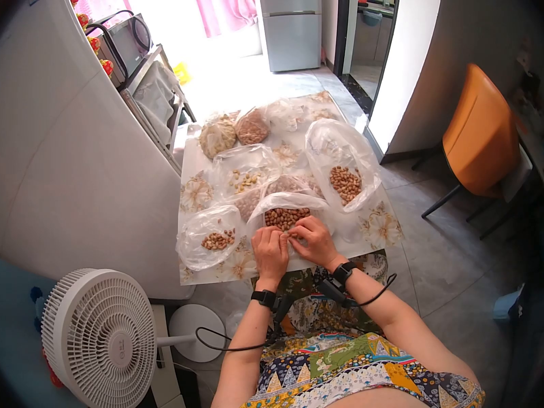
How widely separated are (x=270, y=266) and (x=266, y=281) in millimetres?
38

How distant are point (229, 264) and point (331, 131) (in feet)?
1.695

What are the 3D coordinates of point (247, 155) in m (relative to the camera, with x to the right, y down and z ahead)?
(-0.077, -0.151, 0.641)

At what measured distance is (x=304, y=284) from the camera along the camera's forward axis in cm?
56.7

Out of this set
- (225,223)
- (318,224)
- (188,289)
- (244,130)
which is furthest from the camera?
(188,289)

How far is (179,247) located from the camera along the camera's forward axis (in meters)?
0.463

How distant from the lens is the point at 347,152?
0.609 m

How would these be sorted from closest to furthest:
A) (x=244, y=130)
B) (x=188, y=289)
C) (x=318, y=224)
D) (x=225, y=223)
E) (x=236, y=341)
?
1. (x=236, y=341)
2. (x=318, y=224)
3. (x=225, y=223)
4. (x=244, y=130)
5. (x=188, y=289)

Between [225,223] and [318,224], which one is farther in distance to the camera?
[225,223]

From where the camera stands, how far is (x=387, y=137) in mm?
1203

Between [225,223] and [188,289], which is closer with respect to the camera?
[225,223]

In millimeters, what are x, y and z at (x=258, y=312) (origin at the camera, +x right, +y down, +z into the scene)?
(-28, 229, 399)

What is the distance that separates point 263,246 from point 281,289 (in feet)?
0.498

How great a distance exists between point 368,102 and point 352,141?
1340 millimetres

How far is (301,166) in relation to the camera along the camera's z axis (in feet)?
2.018

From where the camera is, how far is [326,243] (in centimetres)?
44.5

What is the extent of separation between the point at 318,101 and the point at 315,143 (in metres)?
0.281

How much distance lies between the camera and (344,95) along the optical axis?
1.539 metres

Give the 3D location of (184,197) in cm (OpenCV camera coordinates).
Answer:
(-26.7, -1.8, 60.0)

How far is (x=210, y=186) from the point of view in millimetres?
611

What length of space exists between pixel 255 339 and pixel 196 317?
2.285ft

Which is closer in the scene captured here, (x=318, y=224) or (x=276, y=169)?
(x=318, y=224)

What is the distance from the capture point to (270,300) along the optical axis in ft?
1.394
